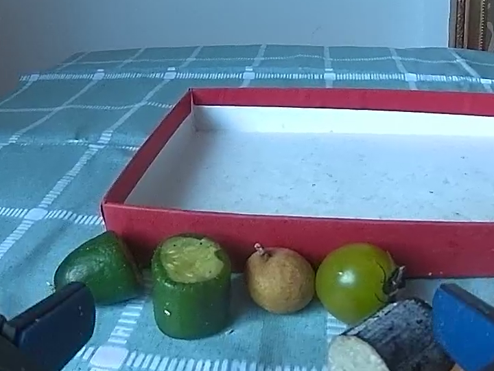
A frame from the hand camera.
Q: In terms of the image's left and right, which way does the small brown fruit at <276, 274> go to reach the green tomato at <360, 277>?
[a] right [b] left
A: [a] right
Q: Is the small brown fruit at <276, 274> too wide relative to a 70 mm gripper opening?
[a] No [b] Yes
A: [a] No
